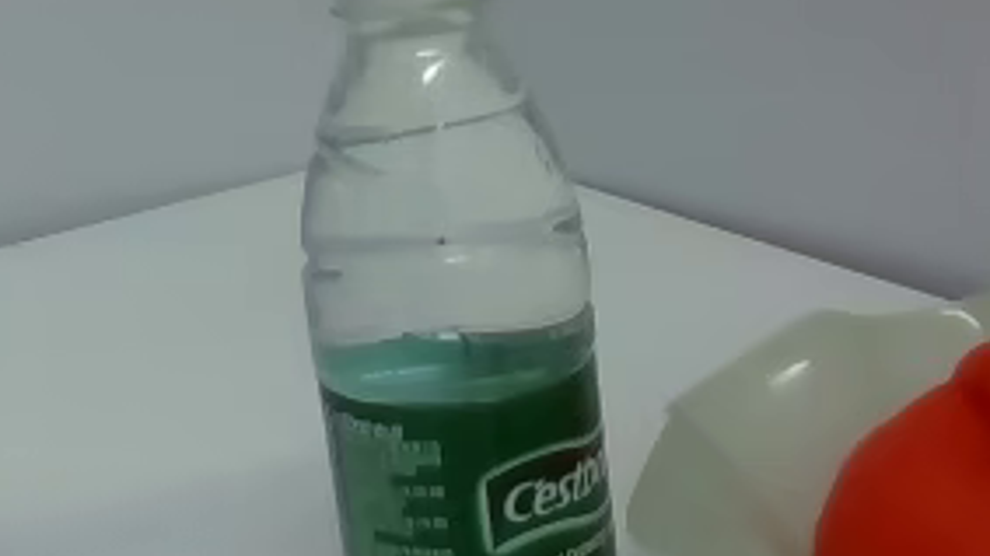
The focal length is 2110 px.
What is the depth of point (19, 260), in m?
0.865
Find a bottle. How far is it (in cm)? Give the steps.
Position in the image: (467, 365)
Edges: (314, 345), (592, 310)
Span in pixels = √((592 − 314)² + (345 − 310)²) = 280 px
Real span ≈ 5.7 cm
Depth = focal length × real span ÷ span in pixels = 2110 × 5.7 ÷ 280 = 43.0 cm
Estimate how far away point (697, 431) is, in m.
0.475
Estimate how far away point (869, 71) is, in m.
0.692
